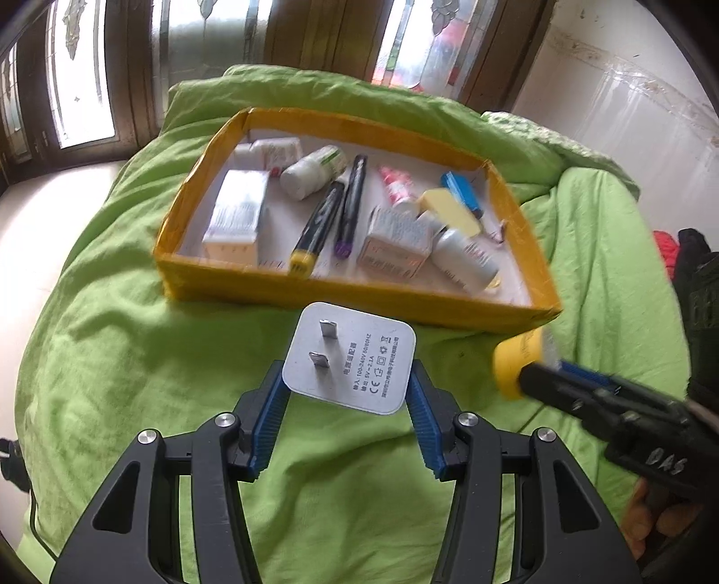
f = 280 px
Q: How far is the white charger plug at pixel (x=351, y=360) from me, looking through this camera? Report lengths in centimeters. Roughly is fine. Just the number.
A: 11
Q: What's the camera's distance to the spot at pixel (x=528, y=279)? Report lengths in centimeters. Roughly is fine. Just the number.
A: 23
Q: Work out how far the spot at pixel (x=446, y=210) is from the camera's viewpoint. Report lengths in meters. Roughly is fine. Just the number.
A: 0.24
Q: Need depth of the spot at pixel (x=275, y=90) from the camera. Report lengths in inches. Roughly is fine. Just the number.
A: 11
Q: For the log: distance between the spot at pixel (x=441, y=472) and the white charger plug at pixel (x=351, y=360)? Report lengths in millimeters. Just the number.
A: 55
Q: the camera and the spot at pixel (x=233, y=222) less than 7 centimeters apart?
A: No
